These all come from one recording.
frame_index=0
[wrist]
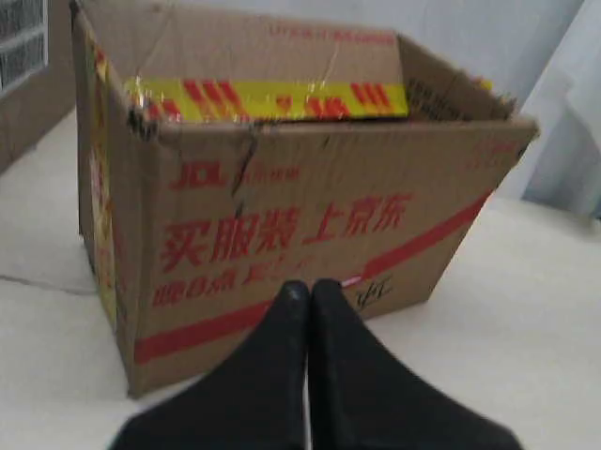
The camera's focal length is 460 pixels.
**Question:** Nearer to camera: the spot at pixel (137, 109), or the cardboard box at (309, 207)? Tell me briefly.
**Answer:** The spot at pixel (137, 109), by the look of it.

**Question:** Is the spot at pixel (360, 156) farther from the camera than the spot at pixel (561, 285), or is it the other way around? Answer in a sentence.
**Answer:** That would be the spot at pixel (561, 285).

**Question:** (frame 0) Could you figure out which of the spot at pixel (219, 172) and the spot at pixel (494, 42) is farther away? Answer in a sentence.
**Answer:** It would be the spot at pixel (494, 42).

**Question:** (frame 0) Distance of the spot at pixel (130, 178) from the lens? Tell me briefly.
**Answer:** Roughly 23.2 centimetres from the viewpoint.

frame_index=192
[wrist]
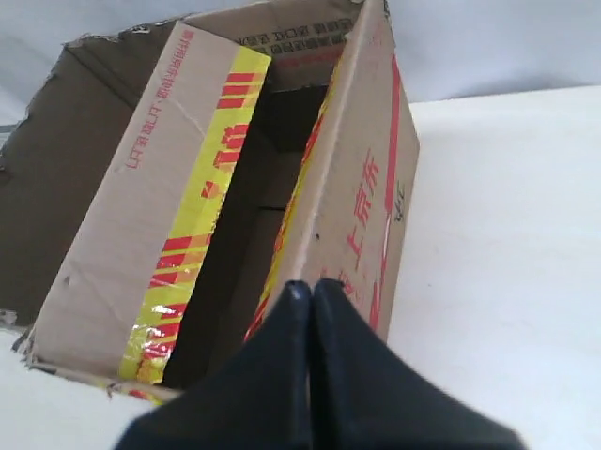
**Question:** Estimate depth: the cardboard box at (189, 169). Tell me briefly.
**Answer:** Estimated at 35.6 centimetres.

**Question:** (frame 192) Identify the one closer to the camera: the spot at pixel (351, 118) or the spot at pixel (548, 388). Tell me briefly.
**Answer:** Looks like the spot at pixel (351, 118).

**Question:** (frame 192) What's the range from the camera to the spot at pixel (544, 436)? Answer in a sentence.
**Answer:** It's 33.2 centimetres away.

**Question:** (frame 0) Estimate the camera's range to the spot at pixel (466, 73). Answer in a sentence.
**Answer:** The spot at pixel (466, 73) sits about 37.9 centimetres away.

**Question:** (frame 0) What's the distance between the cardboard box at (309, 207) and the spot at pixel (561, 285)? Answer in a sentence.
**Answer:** That's roughly 44.3 centimetres.

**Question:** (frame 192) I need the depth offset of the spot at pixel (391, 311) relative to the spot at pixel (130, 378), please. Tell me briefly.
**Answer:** By about 11.1 centimetres.

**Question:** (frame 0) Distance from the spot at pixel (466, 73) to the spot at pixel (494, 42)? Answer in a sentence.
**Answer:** I'd say 28.7 centimetres.

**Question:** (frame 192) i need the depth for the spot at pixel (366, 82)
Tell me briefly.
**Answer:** About 31.3 centimetres.

